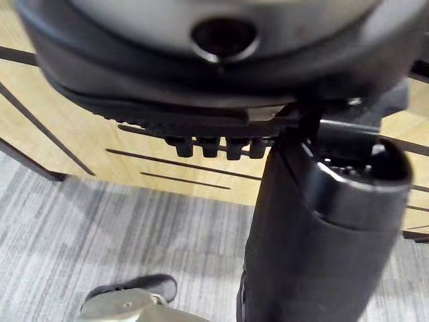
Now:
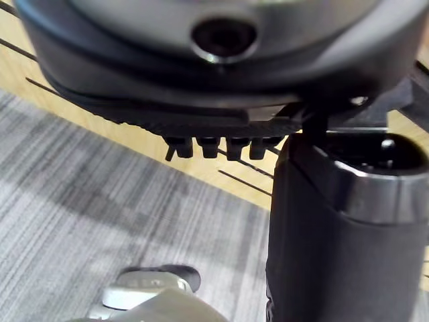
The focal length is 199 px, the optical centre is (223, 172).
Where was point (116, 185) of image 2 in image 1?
[211, 234]
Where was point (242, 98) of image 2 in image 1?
on the gripper
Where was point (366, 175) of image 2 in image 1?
moved
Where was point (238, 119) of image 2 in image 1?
on the gripper
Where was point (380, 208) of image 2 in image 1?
moved
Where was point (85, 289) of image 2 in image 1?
out of view
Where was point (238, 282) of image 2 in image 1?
hidden
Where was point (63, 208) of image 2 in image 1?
[176, 267]
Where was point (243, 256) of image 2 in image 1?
hidden
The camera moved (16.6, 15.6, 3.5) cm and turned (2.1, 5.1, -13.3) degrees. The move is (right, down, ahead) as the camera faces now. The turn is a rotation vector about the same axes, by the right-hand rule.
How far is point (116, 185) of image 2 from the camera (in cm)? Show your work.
Same point in image 1: (211, 234)
Lens distortion: small
Without the rotation = (211, 234) rotated by (-2.1, -5.1, 13.3) degrees = (178, 236)
Shift in x = 178 - 116 = 62 px
Pixels from centre = 178 - 223 = -45 px
Depth = (focal length * move right - pixels from centre * move ahead) / shift = (199 * 16.6 - (-45) * 3.5) / 62 = (3303.4 - (-157.5)) / 62 = 3460.9 / 62 = 55.8 cm
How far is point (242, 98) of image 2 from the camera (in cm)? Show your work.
Same point in image 1: it moves with the camera, so can't triangulate
Estimated depth ~ 5.1 cm
